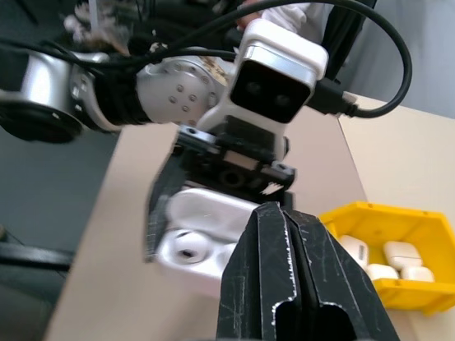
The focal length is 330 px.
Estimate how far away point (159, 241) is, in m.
0.14
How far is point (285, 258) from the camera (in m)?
0.07
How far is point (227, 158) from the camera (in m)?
0.18
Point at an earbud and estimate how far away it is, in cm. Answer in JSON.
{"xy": [191, 244], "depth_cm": 14.2}
